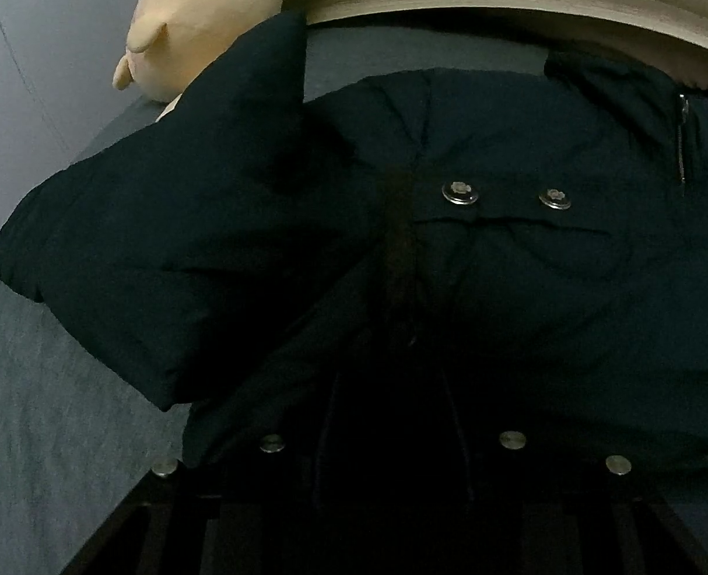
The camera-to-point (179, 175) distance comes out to 11 centimetres.
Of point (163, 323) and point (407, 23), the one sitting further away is point (407, 23).
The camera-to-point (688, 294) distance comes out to 11 centimetres.
